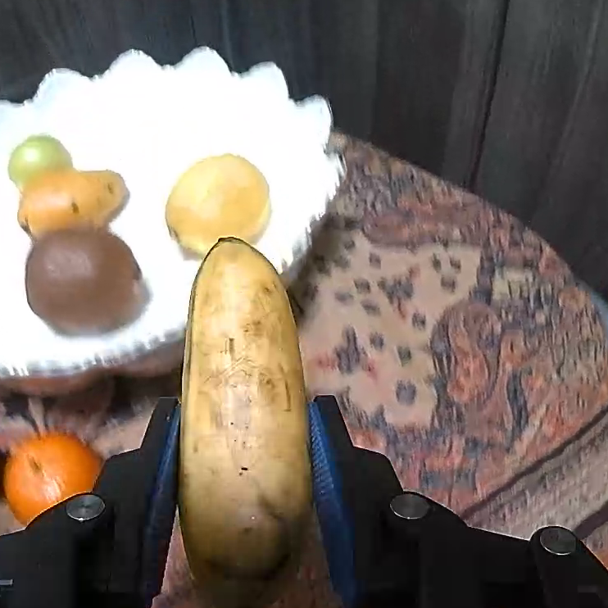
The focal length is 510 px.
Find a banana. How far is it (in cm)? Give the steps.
Location: (243, 451)
Endpoints: (179, 453), (308, 453)
Size in the image = 308 − 179 = 129 px
Physical size ≈ 2.7 cm
Depth = focal length × physical size ÷ size in the image = 510 × 2.7 ÷ 129 = 10.7 cm
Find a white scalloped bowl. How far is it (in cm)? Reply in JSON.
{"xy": [143, 119], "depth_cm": 36.6}
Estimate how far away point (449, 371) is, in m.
0.236
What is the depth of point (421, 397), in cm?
22.7
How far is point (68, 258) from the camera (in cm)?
24.3
